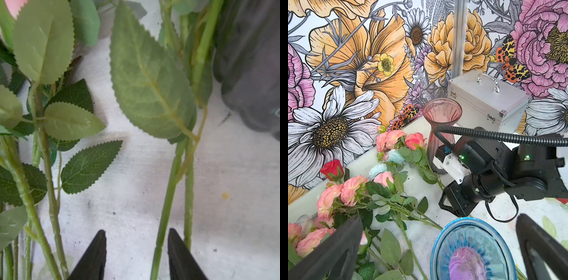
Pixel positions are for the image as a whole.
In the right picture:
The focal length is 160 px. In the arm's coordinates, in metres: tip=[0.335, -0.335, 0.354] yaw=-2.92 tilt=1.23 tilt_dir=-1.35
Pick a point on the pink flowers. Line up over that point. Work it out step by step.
Pink flowers: pixel (348, 188)
Spot straight below the gripper: (441, 261)
Offset right in the picture ~ -0.228 m
Offset up in the picture ~ 0.151 m
Picture right, in the arm's axes = (cos(yaw), sin(yaw)) = (cos(-2.92), sin(-2.92)) = (-0.976, -0.220)
Picture up, in the arm's axes = (-sin(yaw), cos(yaw)) = (0.220, -0.976)
Move = offset right * picture right + offset up * picture up = -0.228 * (-0.976, -0.220) + 0.151 * (0.220, -0.976) = (0.256, -0.097) m
Goal = tip + move = (0.335, -0.335) + (0.256, -0.097) = (0.591, -0.432) m
Length of the move = sqrt(0.256**2 + (-0.097)**2) = 0.274 m
Already lined up (within 0.02 m)? 0.274 >= 0.02, so no
